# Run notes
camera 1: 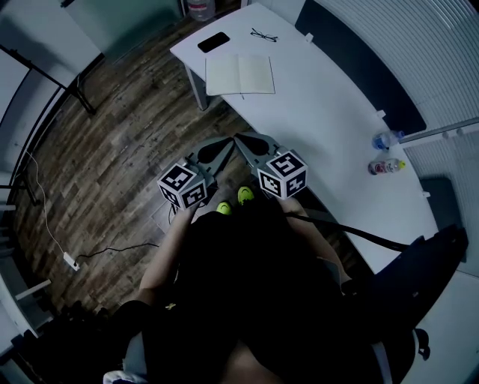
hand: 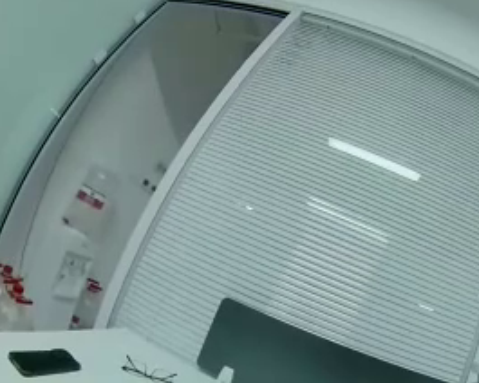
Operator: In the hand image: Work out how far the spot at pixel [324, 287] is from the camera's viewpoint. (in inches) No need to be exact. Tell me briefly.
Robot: About 31 inches.
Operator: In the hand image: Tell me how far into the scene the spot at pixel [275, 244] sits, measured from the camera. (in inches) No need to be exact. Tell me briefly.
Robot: About 35 inches from the camera.
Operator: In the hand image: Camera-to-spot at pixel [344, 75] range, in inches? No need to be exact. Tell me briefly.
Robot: That's 45 inches.
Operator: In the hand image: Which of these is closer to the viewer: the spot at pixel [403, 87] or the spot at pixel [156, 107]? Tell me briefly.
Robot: The spot at pixel [403, 87], by the look of it.
